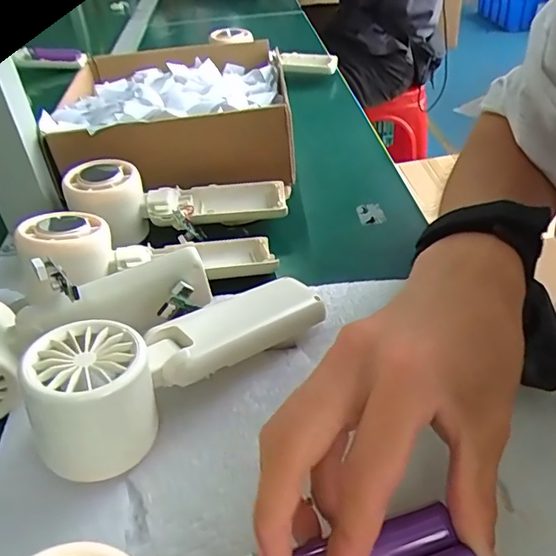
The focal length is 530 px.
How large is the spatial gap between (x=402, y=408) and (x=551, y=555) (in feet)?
0.344

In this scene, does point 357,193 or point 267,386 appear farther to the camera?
point 357,193

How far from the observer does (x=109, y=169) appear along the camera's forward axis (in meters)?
0.413

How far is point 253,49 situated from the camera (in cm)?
59.3

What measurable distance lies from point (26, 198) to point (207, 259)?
162 millimetres

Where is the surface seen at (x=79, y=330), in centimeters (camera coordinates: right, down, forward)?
(-9.5, 2.5, 25.3)

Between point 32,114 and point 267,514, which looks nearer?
point 267,514

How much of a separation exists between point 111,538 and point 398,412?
0.472 feet

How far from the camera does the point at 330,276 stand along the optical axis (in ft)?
1.309

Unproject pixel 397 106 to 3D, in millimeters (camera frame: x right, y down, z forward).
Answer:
(324, -467, 1439)

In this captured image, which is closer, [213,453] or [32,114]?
[213,453]

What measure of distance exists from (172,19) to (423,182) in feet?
2.270

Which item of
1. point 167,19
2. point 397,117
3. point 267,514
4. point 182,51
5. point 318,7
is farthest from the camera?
point 318,7

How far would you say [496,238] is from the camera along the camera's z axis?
24.9cm

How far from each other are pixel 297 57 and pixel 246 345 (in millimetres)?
525

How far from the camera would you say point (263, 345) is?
289 millimetres

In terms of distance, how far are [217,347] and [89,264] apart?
0.112 meters

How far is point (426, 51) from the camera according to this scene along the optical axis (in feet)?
4.478

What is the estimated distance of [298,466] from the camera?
0.595 ft

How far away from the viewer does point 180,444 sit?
0.262 m

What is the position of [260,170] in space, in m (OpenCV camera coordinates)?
(-0.015, -0.092, 0.451)

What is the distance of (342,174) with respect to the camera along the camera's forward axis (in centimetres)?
50.1

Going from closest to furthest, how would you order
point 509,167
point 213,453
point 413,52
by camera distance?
point 213,453 → point 509,167 → point 413,52
